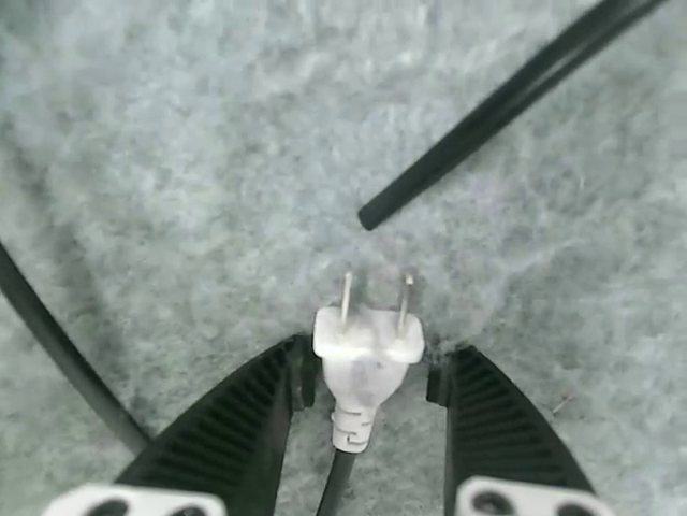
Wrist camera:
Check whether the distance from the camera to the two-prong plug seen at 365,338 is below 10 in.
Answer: yep
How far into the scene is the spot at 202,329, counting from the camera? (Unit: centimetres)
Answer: Around 11.4 cm.
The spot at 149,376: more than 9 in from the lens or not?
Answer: nope
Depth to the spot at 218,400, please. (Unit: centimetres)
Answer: 9.7 cm or so.
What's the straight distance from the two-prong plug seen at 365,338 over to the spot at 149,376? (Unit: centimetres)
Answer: The distance is about 5.3 cm.
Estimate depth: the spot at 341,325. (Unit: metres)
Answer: 0.113 m, roughly.
